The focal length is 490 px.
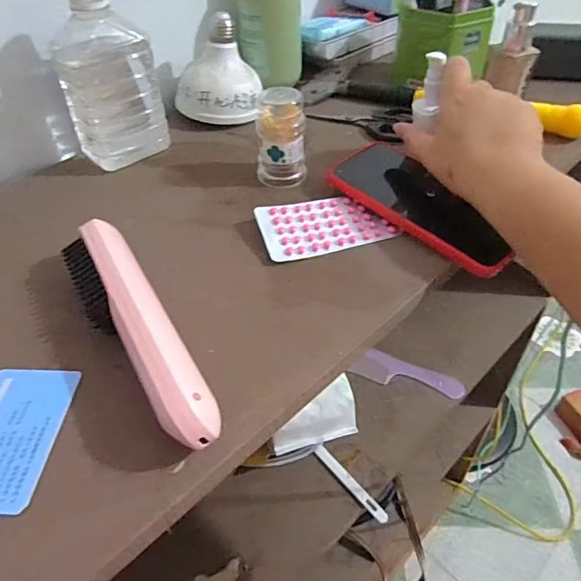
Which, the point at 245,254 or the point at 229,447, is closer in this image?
the point at 229,447

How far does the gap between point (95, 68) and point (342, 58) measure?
0.315 m

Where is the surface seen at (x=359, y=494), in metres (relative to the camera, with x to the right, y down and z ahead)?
(0.082, 0.241, 0.598)

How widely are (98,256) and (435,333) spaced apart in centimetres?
53.7

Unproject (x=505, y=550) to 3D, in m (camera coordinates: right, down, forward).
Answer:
(0.546, 0.659, 1.294)

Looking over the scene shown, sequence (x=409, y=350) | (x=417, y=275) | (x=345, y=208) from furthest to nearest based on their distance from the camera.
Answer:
1. (x=409, y=350)
2. (x=345, y=208)
3. (x=417, y=275)

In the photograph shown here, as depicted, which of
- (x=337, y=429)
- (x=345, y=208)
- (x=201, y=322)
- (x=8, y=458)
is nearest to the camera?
(x=8, y=458)

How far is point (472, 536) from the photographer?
4.263 feet

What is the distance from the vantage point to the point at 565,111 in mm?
474

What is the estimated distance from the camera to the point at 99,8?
1.284 feet

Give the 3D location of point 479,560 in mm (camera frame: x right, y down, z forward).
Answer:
(473, 673, 1273)

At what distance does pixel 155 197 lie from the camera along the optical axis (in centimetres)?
44.2

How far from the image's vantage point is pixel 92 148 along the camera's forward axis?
46.0 centimetres

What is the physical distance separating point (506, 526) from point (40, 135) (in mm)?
1406

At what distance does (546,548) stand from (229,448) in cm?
136.8

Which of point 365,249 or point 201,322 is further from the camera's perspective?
point 365,249

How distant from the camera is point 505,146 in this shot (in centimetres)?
34.8

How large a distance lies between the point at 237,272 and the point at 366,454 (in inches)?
14.73

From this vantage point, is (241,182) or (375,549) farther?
(375,549)

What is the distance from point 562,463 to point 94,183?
151.3cm

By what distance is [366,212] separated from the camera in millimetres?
416

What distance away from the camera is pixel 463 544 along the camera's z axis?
1288 millimetres

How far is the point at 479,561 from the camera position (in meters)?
1.273
